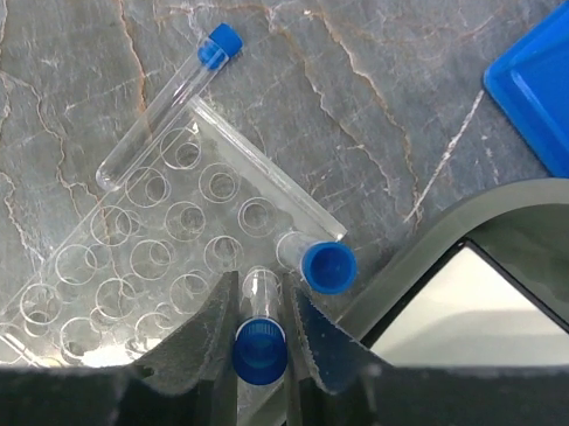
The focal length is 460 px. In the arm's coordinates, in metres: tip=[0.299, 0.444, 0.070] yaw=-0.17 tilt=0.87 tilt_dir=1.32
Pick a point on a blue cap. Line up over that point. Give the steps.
Blue cap: at (261, 355)
Going straight down, the gripper lands at: (252, 272)
Error right in the image ≈ -0.004 m
Error up in the image ≈ -0.011 m
Image right, in the arm's axes = (cos(yaw), sin(yaw)) = (cos(-0.17), sin(-0.17)) = (0.986, -0.169)
Image up, in the arm's axes = (-sin(yaw), cos(yaw)) = (0.169, 0.986)
Move = error right · image right + error up · image up = -0.004 · (0.986, -0.169) + (-0.011) · (0.169, 0.986) = (-0.006, -0.010) m
Target = tip + move = (0.299, 0.444) + (-0.006, -0.010) = (0.293, 0.434) m
Length of the move = √((-0.006)² + (-0.010)²) = 0.012 m
Lined up before the move (within 0.02 m)? 0.012 < 0.02, so yes
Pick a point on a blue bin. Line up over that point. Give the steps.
Blue bin: at (567, 85)
Going straight down, the gripper lands at: (252, 272)
Error right in the image ≈ 0.114 m
Error up in the image ≈ 0.070 m
Image right, in the arm's axes = (cos(yaw), sin(yaw)) = (cos(-0.17), sin(-0.17)) = (0.986, -0.169)
Image up, in the arm's axes = (-sin(yaw), cos(yaw)) = (0.169, 0.986)
Move = error right · image right + error up · image up = 0.114 · (0.986, -0.169) + 0.070 · (0.169, 0.986) = (0.124, 0.050) m
Target = tip + move = (0.299, 0.444) + (0.124, 0.050) = (0.423, 0.494) m
Length of the move = √(0.124² + 0.050²) = 0.134 m
Lined up before the move (within 0.02 m)? 0.134 ≥ 0.02, so no
